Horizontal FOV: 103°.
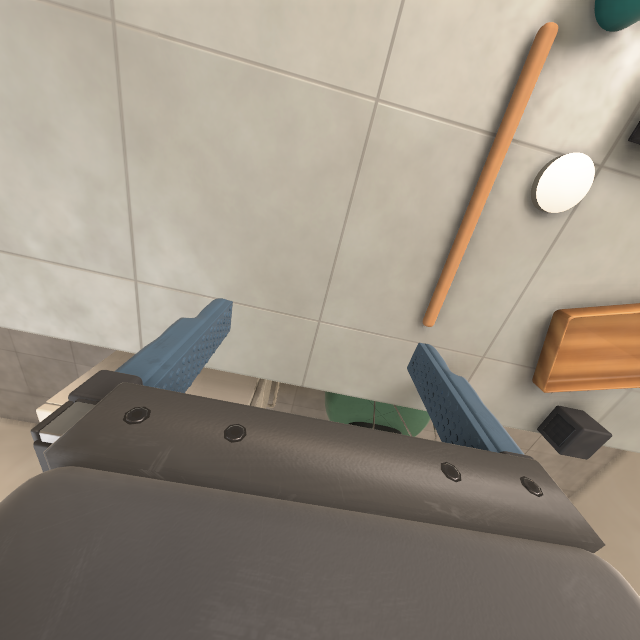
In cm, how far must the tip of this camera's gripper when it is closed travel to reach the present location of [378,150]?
29.0

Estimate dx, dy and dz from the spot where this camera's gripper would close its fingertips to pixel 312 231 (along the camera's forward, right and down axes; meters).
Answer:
(0.213, -0.014, -0.137)

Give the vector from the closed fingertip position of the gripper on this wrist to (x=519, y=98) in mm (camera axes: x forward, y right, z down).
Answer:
(133, 222, -259)

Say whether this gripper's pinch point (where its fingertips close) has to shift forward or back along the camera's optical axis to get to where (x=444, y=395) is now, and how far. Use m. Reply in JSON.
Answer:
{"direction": "back", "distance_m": 0.037}

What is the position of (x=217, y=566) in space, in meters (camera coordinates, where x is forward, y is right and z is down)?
(0.035, -0.014, 0.034)

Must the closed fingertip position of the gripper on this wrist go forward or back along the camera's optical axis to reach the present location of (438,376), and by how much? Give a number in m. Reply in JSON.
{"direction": "back", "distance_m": 0.028}

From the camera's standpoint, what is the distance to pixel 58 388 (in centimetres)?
144.6

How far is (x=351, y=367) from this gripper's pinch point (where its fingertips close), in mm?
329

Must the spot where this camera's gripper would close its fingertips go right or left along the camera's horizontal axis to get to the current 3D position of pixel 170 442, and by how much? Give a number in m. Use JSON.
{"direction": "left", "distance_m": 0.032}

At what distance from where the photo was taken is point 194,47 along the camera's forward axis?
0.930ft

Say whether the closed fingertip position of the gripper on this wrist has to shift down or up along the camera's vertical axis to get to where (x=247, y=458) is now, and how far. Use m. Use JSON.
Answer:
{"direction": "down", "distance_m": 0.018}

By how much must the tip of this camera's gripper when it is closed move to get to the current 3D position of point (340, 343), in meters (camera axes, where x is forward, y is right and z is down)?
(0.293, 0.033, 0.032)

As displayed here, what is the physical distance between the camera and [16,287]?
0.412 m

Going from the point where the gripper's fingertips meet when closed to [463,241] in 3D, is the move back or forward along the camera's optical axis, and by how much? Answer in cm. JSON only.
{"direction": "forward", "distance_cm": 20.0}

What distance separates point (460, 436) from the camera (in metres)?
0.101

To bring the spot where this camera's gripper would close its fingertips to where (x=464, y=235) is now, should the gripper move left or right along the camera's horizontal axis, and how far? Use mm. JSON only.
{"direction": "right", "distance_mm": 196}

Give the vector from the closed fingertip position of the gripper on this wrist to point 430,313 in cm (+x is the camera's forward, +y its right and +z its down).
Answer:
(24.9, 17.2, -2.0)

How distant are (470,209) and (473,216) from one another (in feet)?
0.033

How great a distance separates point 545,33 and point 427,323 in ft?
1.119
